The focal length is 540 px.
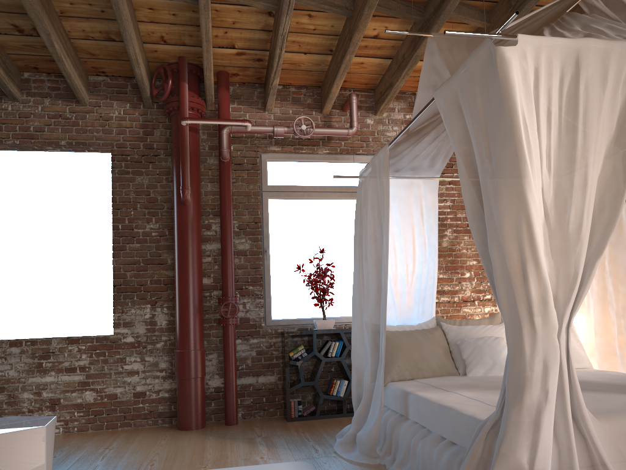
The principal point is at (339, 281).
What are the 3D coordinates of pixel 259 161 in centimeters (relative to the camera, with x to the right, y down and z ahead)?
(-82, -122, 547)

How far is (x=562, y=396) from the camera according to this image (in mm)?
2122

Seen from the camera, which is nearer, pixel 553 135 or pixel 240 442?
pixel 553 135

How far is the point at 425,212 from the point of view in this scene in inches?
175

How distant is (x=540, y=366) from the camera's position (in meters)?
2.11

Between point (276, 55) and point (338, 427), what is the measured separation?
3208 millimetres

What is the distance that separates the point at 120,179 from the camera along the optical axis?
5182 millimetres

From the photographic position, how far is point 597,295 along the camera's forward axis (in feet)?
13.8

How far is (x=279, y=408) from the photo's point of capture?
535cm

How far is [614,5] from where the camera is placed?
290 cm

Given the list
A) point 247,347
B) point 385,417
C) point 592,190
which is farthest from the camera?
point 247,347

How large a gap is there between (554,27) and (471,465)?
2.26 m

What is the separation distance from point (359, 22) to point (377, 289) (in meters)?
2.02

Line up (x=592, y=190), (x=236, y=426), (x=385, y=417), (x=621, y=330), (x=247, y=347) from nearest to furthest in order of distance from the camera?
1. (x=592, y=190)
2. (x=385, y=417)
3. (x=621, y=330)
4. (x=236, y=426)
5. (x=247, y=347)

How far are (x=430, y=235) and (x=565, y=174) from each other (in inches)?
88.0

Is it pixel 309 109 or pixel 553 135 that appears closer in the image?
pixel 553 135

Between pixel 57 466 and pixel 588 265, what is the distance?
369 centimetres

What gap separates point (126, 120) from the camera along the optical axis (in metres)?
5.23

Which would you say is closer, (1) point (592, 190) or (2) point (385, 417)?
(1) point (592, 190)

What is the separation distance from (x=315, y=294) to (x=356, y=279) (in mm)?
1195

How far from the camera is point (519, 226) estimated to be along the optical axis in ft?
7.02

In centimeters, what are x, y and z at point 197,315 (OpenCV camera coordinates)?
(-131, 31, 497)

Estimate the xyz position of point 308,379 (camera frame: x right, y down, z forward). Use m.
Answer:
(-0.31, 0.97, 5.36)
